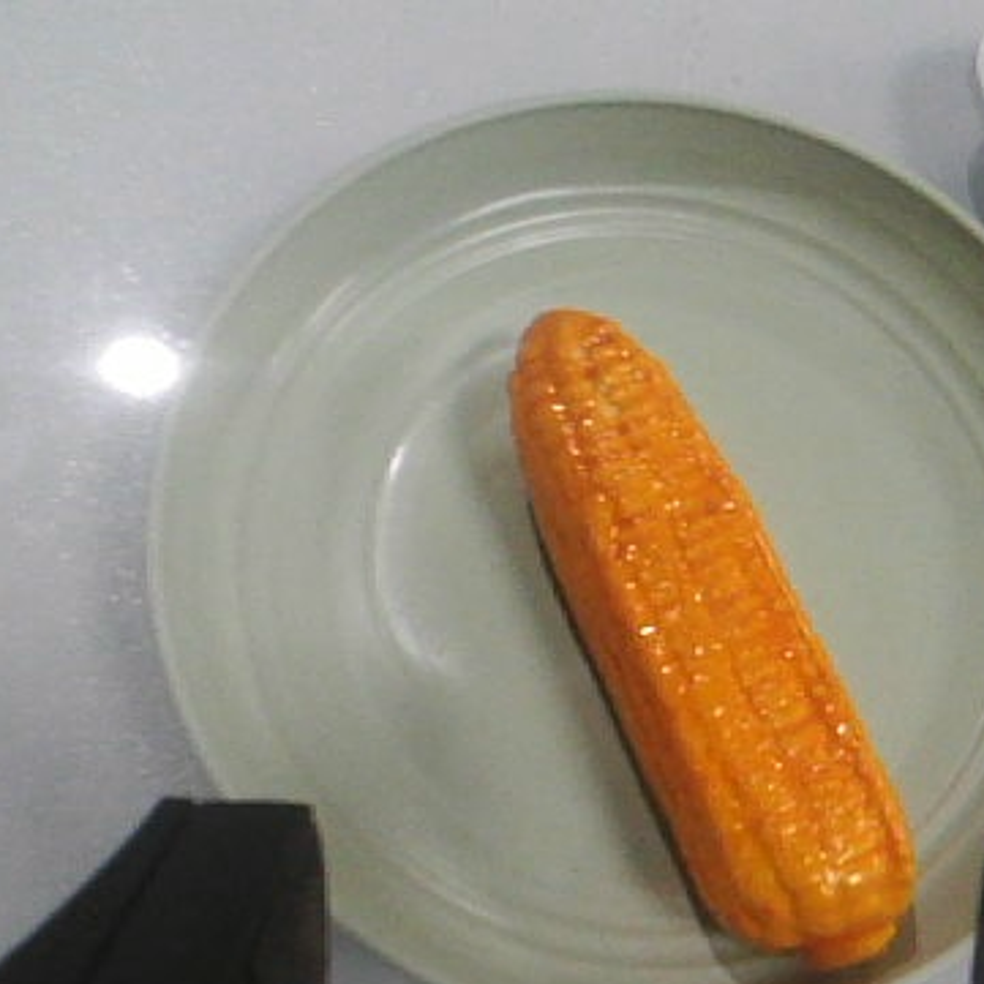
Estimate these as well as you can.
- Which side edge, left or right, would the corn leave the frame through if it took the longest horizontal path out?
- Left
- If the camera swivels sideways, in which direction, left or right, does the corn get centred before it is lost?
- Right
